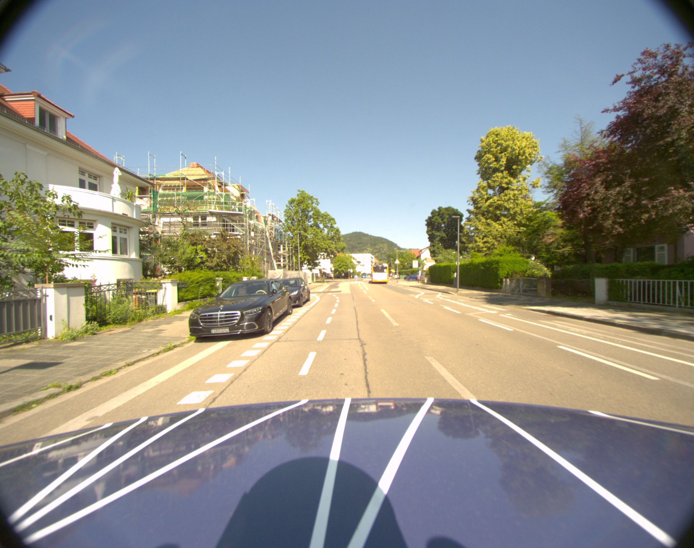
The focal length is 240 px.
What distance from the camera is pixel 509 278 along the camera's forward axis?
1672 centimetres

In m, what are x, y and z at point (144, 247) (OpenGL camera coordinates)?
(-14.96, 2.13, -17.94)

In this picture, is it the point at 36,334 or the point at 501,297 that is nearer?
the point at 36,334

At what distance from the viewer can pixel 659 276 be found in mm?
9234

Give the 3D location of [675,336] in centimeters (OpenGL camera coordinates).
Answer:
(811, -148, -605)

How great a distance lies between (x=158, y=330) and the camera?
7.71 metres

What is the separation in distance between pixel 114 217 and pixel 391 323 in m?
15.3

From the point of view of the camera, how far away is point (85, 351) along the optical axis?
220 inches

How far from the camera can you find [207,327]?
589cm

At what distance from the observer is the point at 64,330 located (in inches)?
242

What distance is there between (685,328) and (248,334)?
11794 millimetres

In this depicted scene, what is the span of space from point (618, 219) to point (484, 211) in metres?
23.7

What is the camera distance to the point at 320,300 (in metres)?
16.0

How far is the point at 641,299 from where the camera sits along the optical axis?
9085 millimetres

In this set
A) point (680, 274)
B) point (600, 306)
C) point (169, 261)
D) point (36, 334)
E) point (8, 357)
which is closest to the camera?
point (8, 357)

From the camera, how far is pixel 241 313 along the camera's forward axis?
19.8 feet

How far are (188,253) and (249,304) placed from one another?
1357cm

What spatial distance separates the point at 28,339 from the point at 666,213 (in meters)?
17.9

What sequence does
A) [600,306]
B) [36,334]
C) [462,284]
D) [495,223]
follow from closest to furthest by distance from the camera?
[36,334] < [600,306] < [462,284] < [495,223]

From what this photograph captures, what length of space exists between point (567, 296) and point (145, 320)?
2015 centimetres

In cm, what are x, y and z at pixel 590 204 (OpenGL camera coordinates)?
(843, 251, -848)

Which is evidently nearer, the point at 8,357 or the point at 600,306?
the point at 8,357

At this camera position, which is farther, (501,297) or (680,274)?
(501,297)
